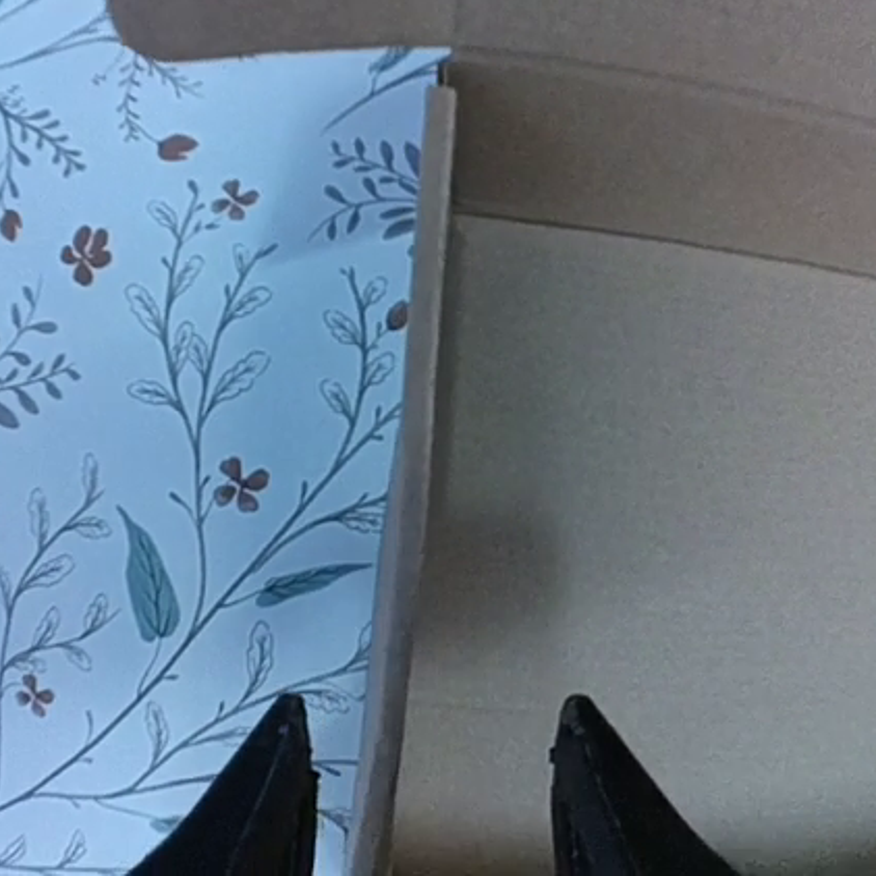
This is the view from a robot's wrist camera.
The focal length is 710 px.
1. Euclidean distance, fingertips → the box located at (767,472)?
My estimate: 11.6cm.
